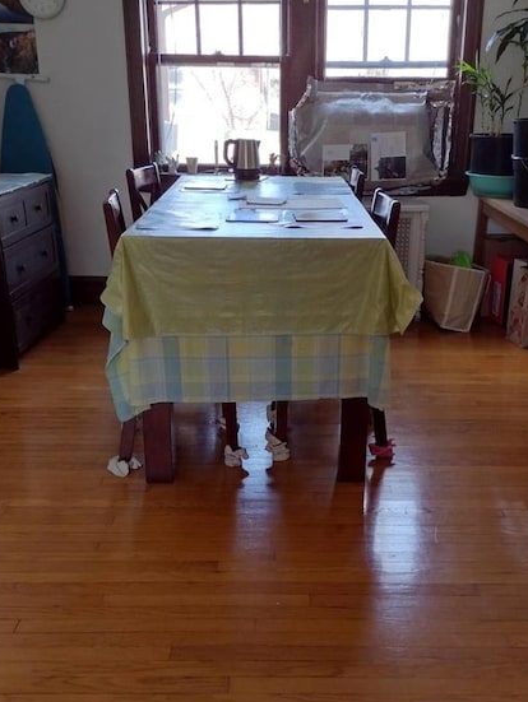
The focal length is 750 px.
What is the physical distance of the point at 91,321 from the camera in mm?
4436

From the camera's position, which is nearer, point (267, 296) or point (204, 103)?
point (267, 296)

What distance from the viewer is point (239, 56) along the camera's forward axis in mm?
4393

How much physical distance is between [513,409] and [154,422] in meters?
1.59

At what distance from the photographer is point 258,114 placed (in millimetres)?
4511

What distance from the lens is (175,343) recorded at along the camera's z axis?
241 cm

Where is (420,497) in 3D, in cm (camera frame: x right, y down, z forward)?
(54, 50, 251)

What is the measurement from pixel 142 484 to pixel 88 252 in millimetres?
2432

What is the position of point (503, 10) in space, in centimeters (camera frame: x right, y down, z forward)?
(133, -188, 420)

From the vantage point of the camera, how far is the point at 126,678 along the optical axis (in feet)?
5.68

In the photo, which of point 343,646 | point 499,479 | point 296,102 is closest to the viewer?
point 343,646

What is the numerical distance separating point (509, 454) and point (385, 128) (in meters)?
2.29

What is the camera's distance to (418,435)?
117 inches

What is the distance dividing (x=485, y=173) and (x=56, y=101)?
8.09 feet

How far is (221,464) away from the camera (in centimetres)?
275

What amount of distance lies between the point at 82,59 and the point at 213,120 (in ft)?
2.60

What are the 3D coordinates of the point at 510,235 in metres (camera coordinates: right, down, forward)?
(1.49, -0.70, 4.49)

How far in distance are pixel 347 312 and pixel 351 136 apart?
7.39ft

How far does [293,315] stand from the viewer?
7.80 feet

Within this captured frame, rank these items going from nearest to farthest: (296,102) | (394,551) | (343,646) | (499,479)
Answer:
(343,646) → (394,551) → (499,479) → (296,102)

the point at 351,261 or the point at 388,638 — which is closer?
the point at 388,638

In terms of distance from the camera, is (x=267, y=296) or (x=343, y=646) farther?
(x=267, y=296)

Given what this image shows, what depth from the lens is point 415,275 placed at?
433 cm
